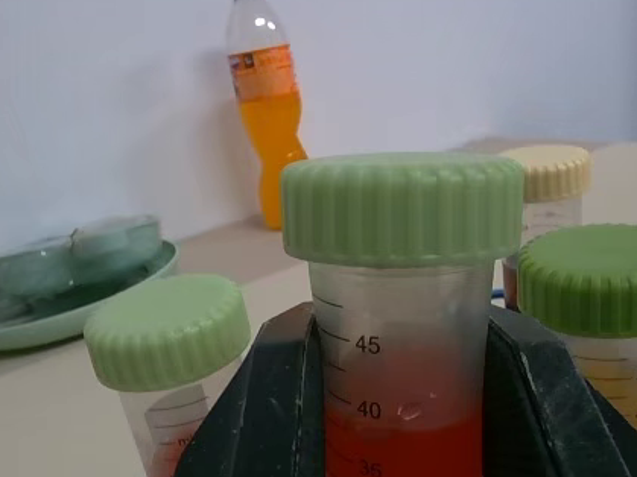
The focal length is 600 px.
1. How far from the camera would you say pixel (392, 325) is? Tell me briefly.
Approximately 7.8 cm.
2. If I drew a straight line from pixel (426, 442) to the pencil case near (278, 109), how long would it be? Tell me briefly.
I can't tell, because I don't see any pencil case.
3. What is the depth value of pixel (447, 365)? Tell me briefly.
Pixel (447, 365) sits about 7.9 cm away.
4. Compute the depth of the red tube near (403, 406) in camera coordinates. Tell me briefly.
About 8.0 cm from the camera.
